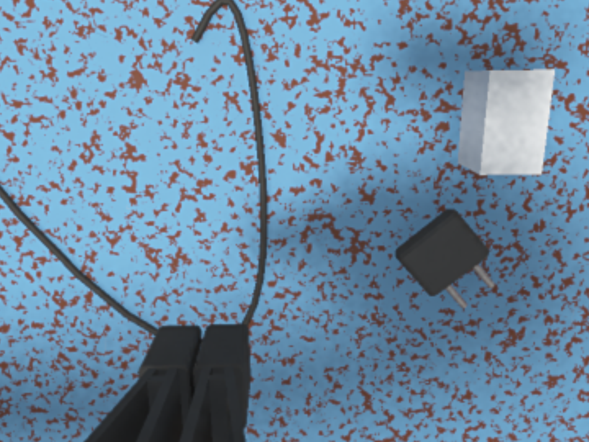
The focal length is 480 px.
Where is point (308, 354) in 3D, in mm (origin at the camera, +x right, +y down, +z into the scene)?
(8, 81, 297)

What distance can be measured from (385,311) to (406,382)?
5.0 centimetres

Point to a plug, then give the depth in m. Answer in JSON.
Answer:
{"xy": [444, 254], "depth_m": 0.263}

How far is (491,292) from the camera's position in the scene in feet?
0.94

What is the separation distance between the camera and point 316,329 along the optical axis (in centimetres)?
29.2

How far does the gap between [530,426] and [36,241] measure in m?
0.32

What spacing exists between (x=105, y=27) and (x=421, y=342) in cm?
24.8

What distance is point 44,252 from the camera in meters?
0.28

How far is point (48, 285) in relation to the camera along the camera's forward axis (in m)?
0.28

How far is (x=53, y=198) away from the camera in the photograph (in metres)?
0.27

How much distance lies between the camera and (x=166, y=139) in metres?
0.26

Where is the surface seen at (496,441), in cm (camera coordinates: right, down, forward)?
(12.9, 14.0, 31.5)

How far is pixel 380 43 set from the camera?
0.803 feet

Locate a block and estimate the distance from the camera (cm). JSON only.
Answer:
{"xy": [504, 121], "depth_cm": 22.4}

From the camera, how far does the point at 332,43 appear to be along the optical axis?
0.803 ft
